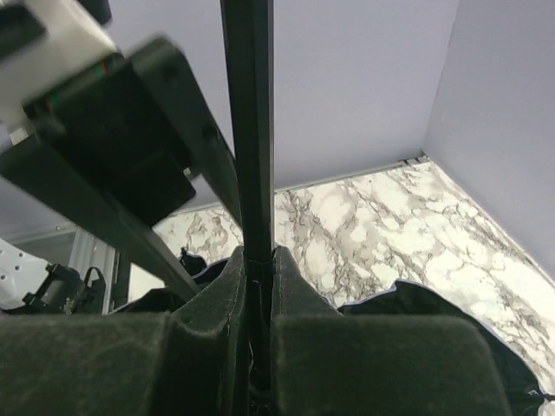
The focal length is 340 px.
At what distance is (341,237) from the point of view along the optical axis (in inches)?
26.26

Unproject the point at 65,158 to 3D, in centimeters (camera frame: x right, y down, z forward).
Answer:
(-9.5, -2.3, 14.9)

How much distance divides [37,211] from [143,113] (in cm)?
71.9

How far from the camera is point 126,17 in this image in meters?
0.518

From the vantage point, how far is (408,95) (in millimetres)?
749

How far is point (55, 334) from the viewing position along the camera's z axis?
3.4 cm

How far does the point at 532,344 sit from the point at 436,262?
0.588 ft

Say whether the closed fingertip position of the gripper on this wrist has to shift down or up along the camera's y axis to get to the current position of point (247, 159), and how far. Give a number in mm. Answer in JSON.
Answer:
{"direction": "up", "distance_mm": 31}

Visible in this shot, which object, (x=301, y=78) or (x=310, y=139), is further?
(x=310, y=139)

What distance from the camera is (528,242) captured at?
60.8 centimetres

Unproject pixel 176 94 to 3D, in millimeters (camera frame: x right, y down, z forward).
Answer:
(-47, -53, 156)

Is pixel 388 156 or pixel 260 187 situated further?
pixel 388 156

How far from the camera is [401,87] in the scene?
731 millimetres

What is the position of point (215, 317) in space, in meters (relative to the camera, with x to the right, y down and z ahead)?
(-0.014, 0.024, 0.077)

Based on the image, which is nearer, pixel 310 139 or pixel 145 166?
pixel 145 166

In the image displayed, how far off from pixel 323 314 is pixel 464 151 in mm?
761

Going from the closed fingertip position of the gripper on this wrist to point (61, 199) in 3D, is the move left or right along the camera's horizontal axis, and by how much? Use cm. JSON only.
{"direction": "left", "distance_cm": 9.0}

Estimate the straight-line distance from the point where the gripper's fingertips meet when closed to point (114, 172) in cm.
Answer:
9.1

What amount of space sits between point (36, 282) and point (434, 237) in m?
0.656

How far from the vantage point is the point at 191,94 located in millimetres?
159

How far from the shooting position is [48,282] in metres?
0.465

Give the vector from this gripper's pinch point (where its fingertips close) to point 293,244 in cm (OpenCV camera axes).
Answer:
(3.3, 4.8, 51.4)

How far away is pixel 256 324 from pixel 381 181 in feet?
2.335

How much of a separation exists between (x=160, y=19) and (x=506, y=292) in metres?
0.714

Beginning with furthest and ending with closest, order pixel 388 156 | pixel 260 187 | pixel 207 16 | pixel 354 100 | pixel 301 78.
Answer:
1. pixel 388 156
2. pixel 354 100
3. pixel 301 78
4. pixel 207 16
5. pixel 260 187

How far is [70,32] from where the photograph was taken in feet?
0.457

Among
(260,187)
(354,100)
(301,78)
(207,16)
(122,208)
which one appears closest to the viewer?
(260,187)
